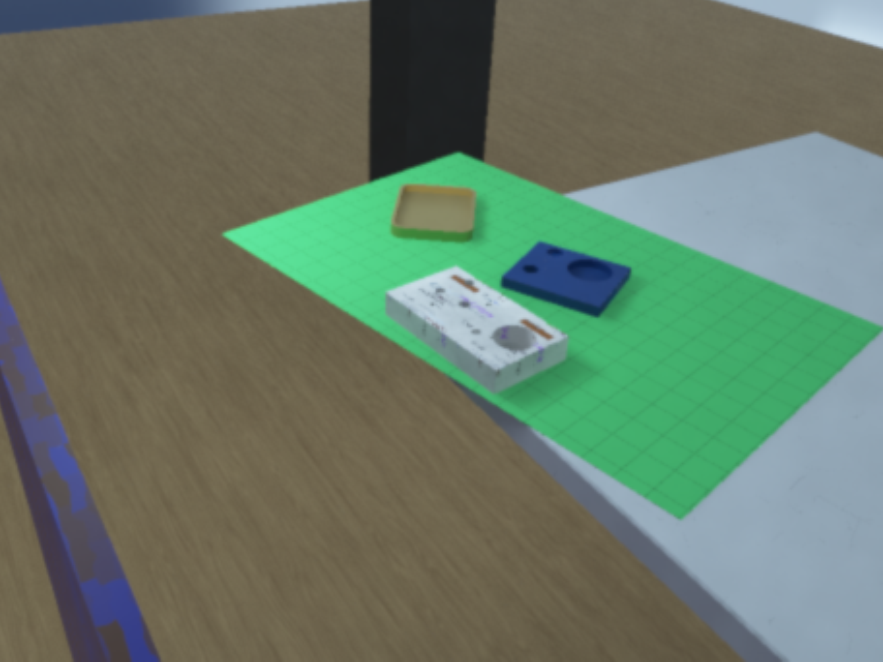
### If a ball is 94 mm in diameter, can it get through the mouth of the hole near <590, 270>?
No

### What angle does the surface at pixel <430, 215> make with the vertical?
89 degrees

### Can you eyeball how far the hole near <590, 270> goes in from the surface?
9 mm

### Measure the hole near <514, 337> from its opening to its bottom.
20 mm

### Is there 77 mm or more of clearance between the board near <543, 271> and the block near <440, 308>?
No

